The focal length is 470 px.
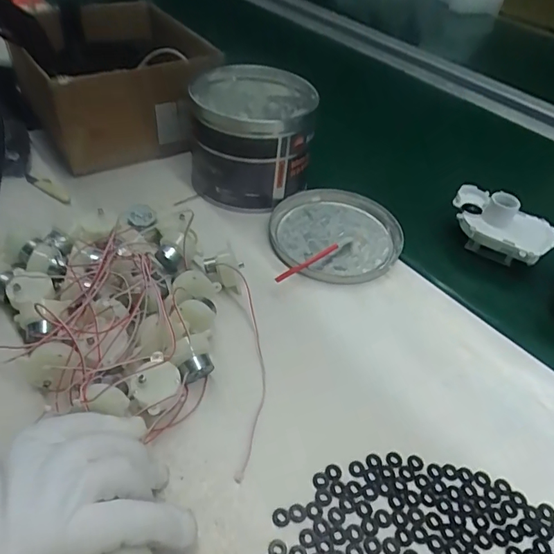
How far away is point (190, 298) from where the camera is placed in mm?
361

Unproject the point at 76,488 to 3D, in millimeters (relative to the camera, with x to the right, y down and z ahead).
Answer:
(-102, 108, 239)

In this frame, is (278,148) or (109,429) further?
(278,148)

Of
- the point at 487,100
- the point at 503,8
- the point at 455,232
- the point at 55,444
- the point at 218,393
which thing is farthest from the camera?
the point at 503,8

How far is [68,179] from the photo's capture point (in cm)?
49.2

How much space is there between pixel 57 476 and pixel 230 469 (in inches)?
4.05

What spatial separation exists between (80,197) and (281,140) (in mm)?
219

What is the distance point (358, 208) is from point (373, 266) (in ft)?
0.305

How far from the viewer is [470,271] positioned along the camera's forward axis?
1.616ft

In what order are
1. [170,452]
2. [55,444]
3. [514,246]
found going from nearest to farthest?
[55,444], [170,452], [514,246]

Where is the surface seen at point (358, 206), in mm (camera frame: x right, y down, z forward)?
(90, -78, 519)

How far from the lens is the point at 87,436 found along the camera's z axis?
0.267 metres

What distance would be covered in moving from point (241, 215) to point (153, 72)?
17.9 cm

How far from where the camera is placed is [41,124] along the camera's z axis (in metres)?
0.546

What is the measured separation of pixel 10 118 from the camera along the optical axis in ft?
1.636

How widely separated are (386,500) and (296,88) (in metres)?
0.399

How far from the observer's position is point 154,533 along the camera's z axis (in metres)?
0.238

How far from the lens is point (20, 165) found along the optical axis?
48.4 cm

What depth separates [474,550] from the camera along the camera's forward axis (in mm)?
276

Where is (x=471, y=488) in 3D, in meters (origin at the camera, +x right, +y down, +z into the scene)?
(0.126, 0.137, 0.303)

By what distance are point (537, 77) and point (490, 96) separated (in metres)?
0.462

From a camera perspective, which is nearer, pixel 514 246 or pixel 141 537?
pixel 141 537

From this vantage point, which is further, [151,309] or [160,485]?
[151,309]
